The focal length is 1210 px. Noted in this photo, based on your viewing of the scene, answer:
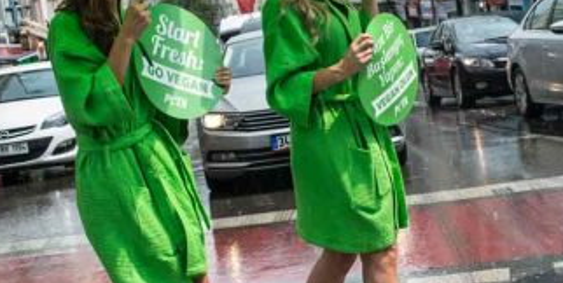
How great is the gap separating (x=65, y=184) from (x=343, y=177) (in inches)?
434

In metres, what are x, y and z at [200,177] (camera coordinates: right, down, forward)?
(-0.93, 0.41, 13.81)

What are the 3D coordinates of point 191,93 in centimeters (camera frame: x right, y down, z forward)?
(-30, -16, 406)

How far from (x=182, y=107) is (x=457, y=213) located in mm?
5201

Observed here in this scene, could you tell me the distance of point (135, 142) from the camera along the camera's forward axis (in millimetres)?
3927

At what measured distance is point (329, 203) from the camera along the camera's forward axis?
4270 millimetres

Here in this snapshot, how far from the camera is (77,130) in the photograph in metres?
3.98

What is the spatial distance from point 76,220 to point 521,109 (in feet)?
22.9

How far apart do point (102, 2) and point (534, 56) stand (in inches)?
454

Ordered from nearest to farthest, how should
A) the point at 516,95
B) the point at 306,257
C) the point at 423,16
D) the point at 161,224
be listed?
the point at 161,224 → the point at 306,257 → the point at 516,95 → the point at 423,16

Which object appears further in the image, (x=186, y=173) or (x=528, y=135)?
(x=528, y=135)

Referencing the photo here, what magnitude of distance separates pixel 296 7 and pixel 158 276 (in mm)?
1058

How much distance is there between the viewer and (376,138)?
4.37m

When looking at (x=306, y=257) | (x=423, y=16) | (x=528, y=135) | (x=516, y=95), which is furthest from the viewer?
(x=423, y=16)

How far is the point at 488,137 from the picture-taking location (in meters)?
14.2

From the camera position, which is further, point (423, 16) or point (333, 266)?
point (423, 16)

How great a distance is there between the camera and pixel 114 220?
3895 mm

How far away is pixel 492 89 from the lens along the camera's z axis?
1877cm

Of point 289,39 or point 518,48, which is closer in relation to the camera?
point 289,39

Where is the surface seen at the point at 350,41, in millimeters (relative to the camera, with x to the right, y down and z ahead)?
(249, -362, 4369)

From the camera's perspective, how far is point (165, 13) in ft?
13.4

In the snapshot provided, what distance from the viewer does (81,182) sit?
3981mm

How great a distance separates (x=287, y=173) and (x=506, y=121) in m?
4.78
